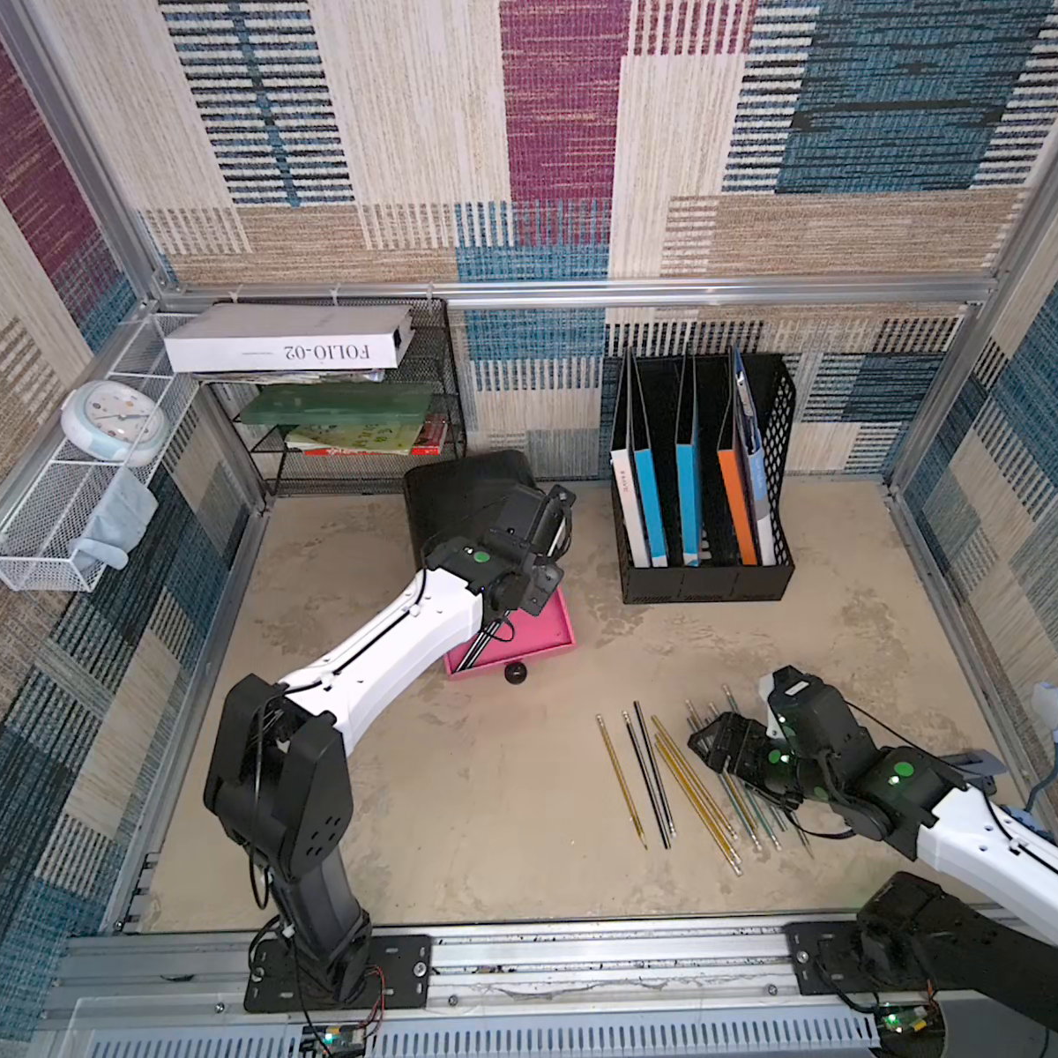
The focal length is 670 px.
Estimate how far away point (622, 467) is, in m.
0.86
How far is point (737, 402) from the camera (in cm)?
91.0
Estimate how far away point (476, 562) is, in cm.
61.6
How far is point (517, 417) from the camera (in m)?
1.16
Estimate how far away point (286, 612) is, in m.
1.07
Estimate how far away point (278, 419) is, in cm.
94.1
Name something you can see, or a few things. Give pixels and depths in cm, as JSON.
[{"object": "black drawer cabinet", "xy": [441, 514], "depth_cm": 97.5}, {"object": "teal folder", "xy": [689, 451], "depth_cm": 85.3}, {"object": "black mesh file holder", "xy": [771, 376], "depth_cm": 105.2}, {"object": "black mesh wire shelf", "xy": [299, 432], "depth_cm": 101.6}, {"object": "white binder", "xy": [626, 482], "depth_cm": 88.2}, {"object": "green book", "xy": [394, 401], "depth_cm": 104.5}]
